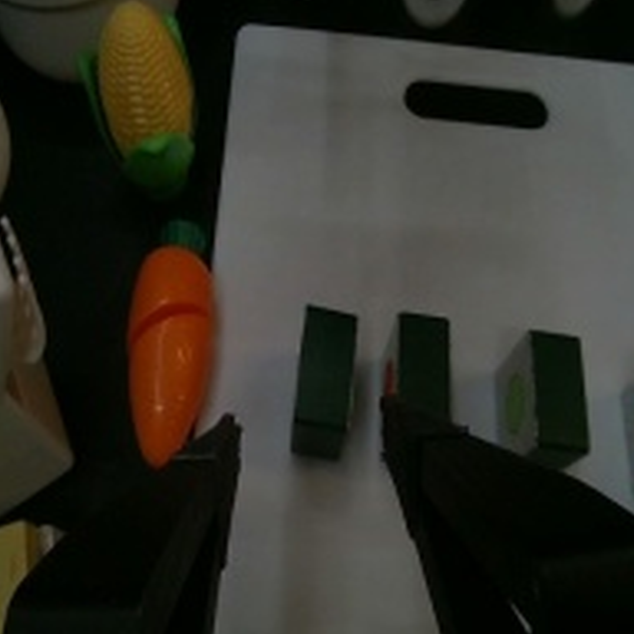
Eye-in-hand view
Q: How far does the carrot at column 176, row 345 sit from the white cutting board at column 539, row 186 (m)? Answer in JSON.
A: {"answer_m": 0.210}
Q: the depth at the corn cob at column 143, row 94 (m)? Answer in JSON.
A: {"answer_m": 0.241}
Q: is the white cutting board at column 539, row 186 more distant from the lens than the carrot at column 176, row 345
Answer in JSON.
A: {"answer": true}
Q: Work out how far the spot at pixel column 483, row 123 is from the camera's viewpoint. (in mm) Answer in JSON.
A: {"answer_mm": 308}
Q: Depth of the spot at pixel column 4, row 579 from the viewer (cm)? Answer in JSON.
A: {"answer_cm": 18.1}
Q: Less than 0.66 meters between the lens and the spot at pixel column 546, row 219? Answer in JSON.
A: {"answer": true}
